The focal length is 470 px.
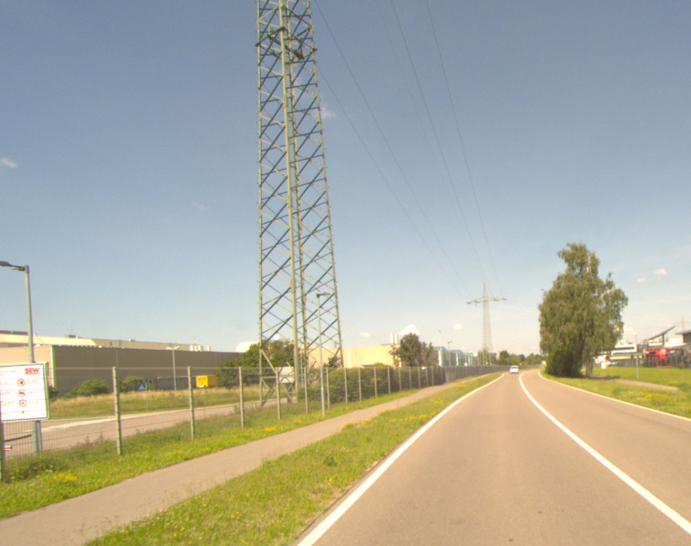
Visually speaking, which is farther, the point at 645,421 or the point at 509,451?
the point at 645,421

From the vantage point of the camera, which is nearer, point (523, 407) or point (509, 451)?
point (509, 451)

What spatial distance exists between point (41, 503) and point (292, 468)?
3468 mm

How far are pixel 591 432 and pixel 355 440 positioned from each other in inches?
230

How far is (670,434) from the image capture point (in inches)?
349

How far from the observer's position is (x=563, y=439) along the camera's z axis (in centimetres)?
915

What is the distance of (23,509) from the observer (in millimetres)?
7551

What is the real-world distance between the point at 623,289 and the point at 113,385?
160 feet

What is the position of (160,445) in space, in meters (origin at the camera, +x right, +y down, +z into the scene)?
(-4.71, 4.56, 13.55)

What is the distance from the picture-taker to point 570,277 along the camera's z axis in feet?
158

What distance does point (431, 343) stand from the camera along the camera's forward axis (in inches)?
1761

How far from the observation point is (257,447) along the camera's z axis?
40.9 feet

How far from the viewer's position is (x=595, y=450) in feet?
25.4

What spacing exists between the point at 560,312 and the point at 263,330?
30.6 m

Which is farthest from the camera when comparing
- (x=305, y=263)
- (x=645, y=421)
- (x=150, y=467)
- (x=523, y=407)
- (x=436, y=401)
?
(x=305, y=263)

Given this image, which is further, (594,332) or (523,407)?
(594,332)

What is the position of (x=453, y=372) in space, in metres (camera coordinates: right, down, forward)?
(12.79, 11.45, 54.63)

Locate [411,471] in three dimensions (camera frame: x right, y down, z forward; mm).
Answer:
(1036, 3178, 7313)

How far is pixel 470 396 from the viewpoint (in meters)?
25.7

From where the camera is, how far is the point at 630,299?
47.2 meters

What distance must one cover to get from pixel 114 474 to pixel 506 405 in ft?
44.6

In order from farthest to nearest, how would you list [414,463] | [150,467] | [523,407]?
[523,407], [150,467], [414,463]

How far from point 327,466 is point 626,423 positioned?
8480mm
